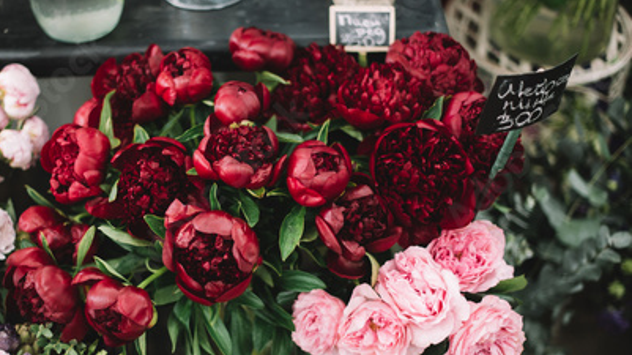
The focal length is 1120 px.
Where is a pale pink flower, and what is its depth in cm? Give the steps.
Position in the image: (423, 295)
Opposite edges: (394, 254), (449, 333)
Span in pixels = sqrt((449 - 394)^2 + (333 - 254)^2) = 96 px
Physical span: about 9.2 cm
Depth = focal length * physical span / span in pixels = 1120 * 9.2 / 96 = 107.3 cm
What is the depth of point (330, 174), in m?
1.022
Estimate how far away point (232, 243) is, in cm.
100.0
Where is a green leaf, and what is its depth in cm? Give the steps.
Position in the image: (292, 231)
Opposite edges: (282, 261), (300, 205)
Span in pixels = sqrt((300 - 282)^2 + (261 - 205)^2) = 59 px
Physical span: about 5.5 cm
Depth = focal length * physical span / span in pixels = 1120 * 5.5 / 59 = 104.4 cm
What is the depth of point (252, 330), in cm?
114.1
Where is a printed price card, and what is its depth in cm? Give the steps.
Position in the image: (524, 98)
Opposite edges: (476, 127), (574, 65)
Span in pixels = sqrt((574 - 476)^2 + (127 - 65)^2) = 116 px
Physical span: about 10.7 cm
Depth = focal length * physical span / span in pixels = 1120 * 10.7 / 116 = 103.3 cm
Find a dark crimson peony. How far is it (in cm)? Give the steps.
Position in the image: (423, 179)
Opposite edges: (401, 123), (443, 227)
Span in pixels = sqrt((443 - 401)^2 + (227 - 123)^2) = 112 px
Physical span: about 10.6 cm
Depth = focal length * physical span / span in pixels = 1120 * 10.6 / 112 = 106.0 cm
